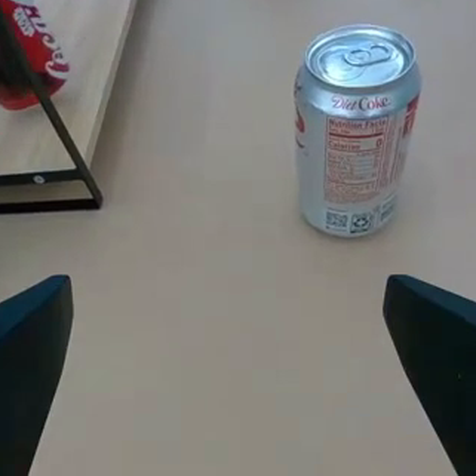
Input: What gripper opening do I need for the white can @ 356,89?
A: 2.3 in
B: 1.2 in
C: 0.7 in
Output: A
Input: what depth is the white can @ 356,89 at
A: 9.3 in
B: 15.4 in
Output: A
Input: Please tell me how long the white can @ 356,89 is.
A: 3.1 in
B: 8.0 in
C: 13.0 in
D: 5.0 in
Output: D
